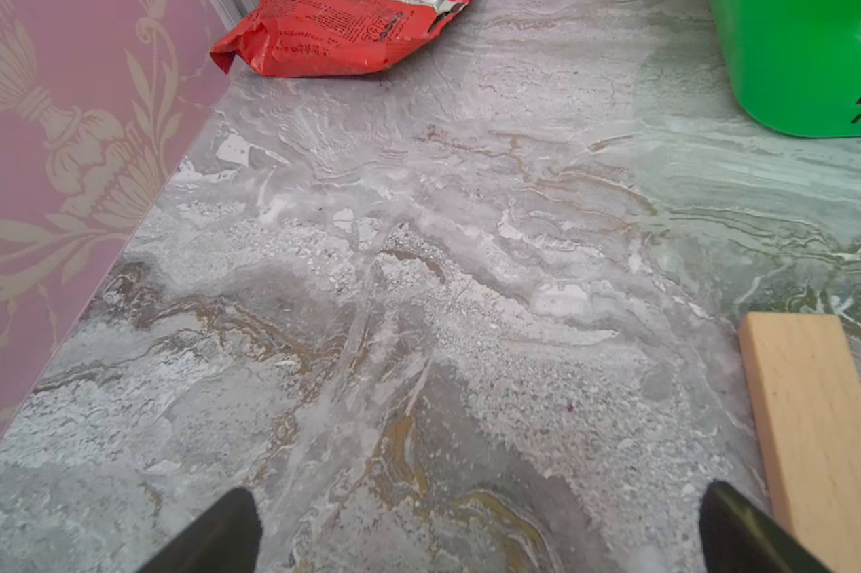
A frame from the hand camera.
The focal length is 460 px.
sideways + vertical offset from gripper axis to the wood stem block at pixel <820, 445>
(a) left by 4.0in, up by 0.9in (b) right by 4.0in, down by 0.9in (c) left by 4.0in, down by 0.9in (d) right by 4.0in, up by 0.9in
(b) right by 4.0in, down by 0.9in
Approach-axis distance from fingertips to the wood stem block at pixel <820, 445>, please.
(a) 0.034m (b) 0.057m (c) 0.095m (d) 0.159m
(a) 0.034m
